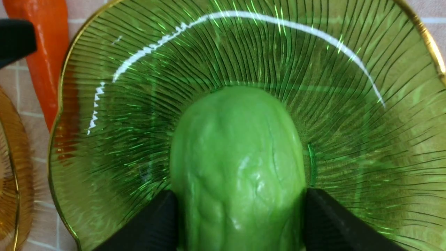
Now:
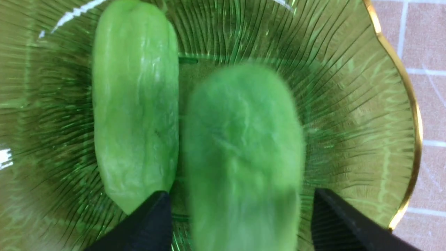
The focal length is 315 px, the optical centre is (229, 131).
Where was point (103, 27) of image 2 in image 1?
moved
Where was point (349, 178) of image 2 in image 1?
[408, 216]
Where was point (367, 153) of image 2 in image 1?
[430, 193]
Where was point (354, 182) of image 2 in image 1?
[415, 222]
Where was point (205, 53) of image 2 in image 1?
[255, 81]
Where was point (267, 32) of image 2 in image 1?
[319, 60]
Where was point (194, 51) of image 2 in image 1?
[246, 80]
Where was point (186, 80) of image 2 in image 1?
hidden
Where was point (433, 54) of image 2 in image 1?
out of view
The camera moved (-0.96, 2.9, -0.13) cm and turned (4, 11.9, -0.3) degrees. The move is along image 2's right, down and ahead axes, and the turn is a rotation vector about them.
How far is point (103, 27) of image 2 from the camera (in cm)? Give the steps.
Same point in image 1: it moved, so can't triangulate
Depth by eye ≈ 15.5 cm
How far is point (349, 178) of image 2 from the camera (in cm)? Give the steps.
Same point in image 1: (408, 216)
Lens distortion: small
Corrected for the turn = (408, 216) rotated by (-4, -11.9, 0.3) degrees = (332, 232)
Parallax in y = 232 - 178 = 54 px
Pixels from centre = 232 - 131 = 101 px
Depth = (focal length × move down - pixels from centre × move ahead) / parallax = (315 × 2.9 - 101 × (-0.13)) / 54 = (913.5 - (-13.13)) / 54 = 926.63 / 54 = 17.2 cm
